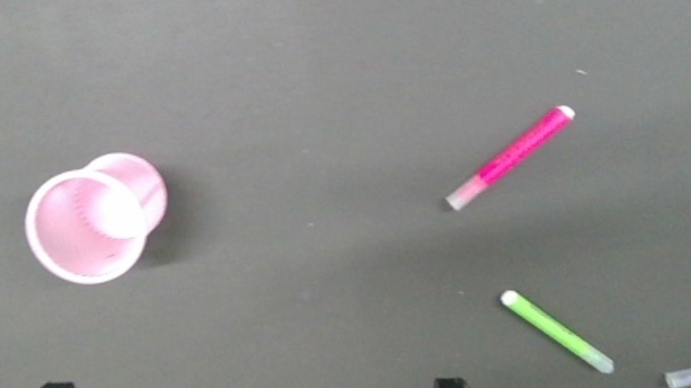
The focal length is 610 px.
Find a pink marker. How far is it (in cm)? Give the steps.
Pixel: (512, 154)
Opposite edges: (450, 207), (570, 108)
Apparent size = sqrt((570 - 450)^2 + (207 - 108)^2) = 156 px
True size ≈ 13.7 cm
Depth = focal length * true size / apparent size = 610 * 13.7 / 156 = 53.6 cm
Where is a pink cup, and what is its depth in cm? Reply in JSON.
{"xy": [90, 223], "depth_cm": 55.5}
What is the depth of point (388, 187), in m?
0.558
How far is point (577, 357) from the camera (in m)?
0.598
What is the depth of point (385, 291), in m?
0.581
